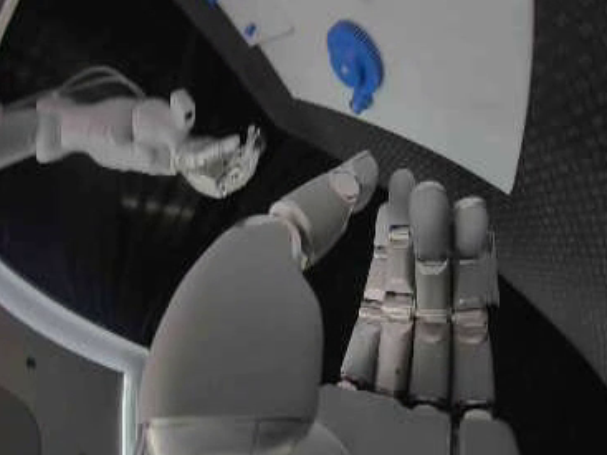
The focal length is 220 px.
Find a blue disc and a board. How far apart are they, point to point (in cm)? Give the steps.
Blue disc: pixel (354, 58), depth ≈ 15.8 cm
Board: pixel (460, 45), depth ≈ 9.6 cm
Gap across the image ≈ 6.6 cm
Depth gap = 15.8 - 9.6 = 6.2 cm
Straight-line distance = √(gap across the image² + depth gap²) = √(6.6² + 6.2²) = 9.1 cm
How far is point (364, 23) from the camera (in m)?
0.136
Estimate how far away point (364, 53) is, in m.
0.149
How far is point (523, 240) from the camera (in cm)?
16.4
